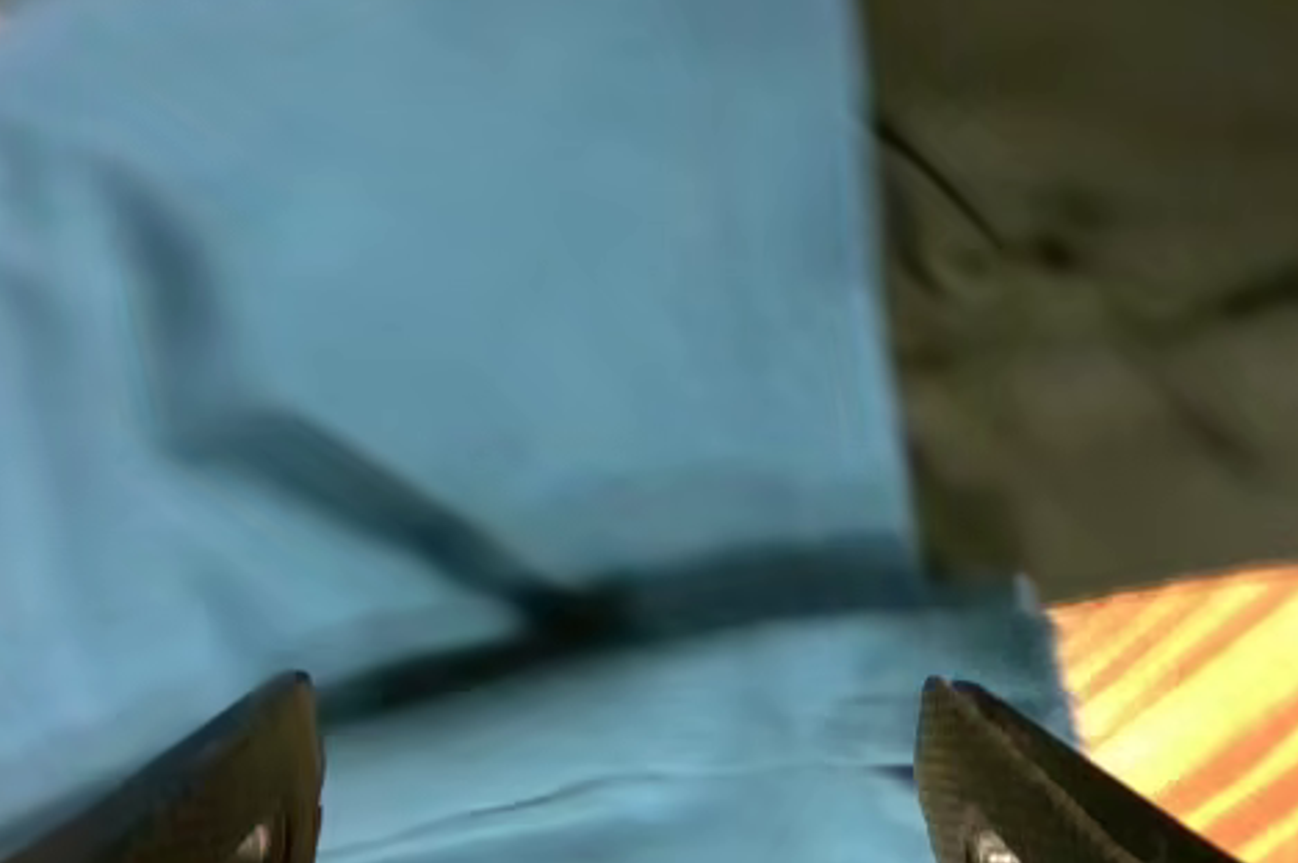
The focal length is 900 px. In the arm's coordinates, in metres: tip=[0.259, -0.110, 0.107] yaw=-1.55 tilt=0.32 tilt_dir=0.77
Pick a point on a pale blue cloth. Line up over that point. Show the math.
Pale blue cloth: pixel (380, 175)
Where the gripper would land: (748, 463)
Gap right in the image ~ -0.089 m
Gap up in the image ~ 0.061 m
Image right, in the arm's axes = (cos(yaw), sin(yaw)) = (cos(-1.55), sin(-1.55)) = (0.021, -1.000)
Image up, in the arm's axes = (-sin(yaw), cos(yaw)) = (1.000, 0.021)
Move = gap right * image right + gap up * image up = -0.089 * (0.021, -1.000) + 0.061 * (1.000, 0.021) = (0.059, 0.090) m
Goal = tip + move = (0.259, -0.110) + (0.059, 0.090) = (0.318, -0.020) m
Distance to move = sqrt(0.059**2 + 0.090**2) = 0.108 m
Already lined up (within 0.02 m)? 0.108 >= 0.02, so no
